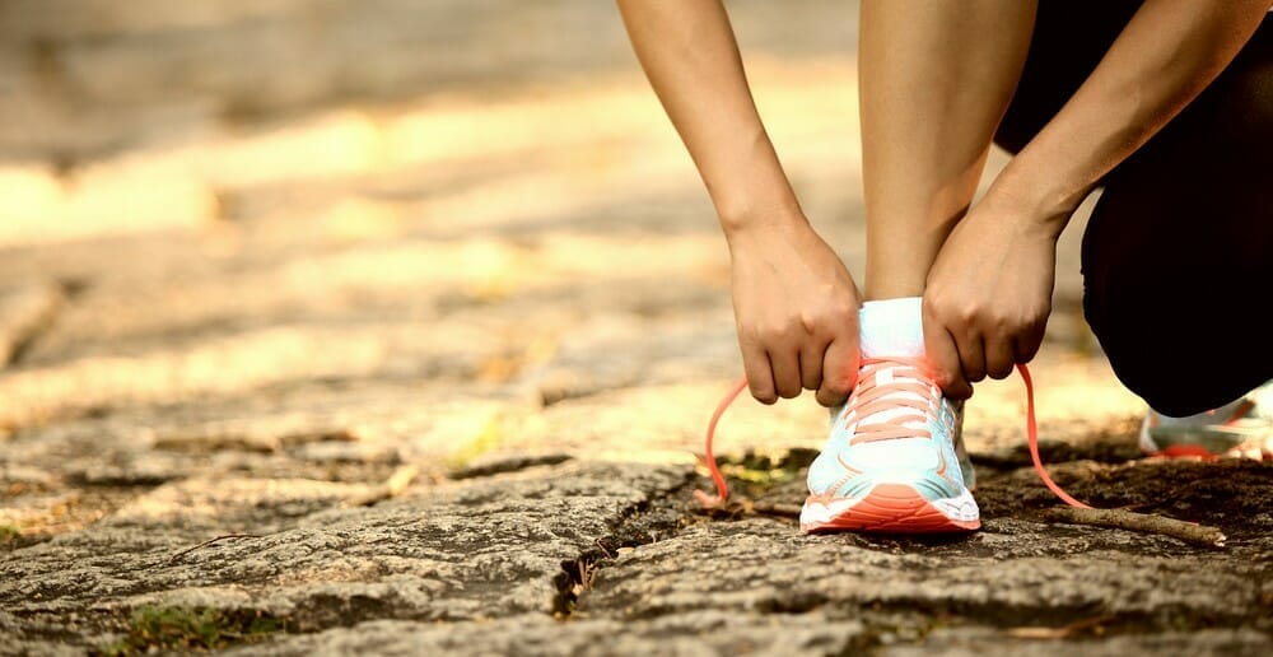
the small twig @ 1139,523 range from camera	118 centimetres
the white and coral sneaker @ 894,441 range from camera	118 centimetres
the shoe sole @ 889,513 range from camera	115 centimetres
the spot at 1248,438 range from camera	135 centimetres
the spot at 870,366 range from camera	122 centimetres
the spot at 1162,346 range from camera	125 centimetres
